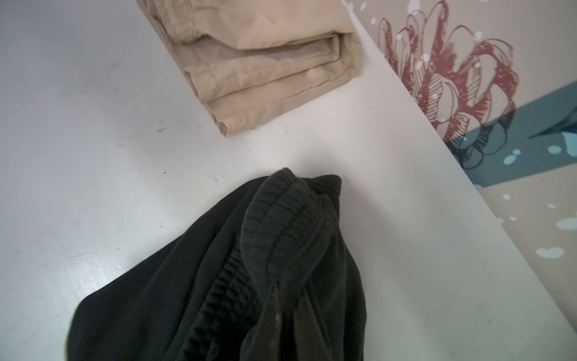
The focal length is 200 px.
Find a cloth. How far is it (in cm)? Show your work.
Location: (261, 55)
Edges: (179, 68), (359, 68)
Span in pixels = 359 - 179 = 180 px
True span: about 25.4 cm
Depth = focal length * true span / span in pixels = 200 * 25.4 / 180 = 28.2 cm
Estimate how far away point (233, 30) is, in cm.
25.4
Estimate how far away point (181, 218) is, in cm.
23.0
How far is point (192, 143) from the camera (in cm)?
25.2
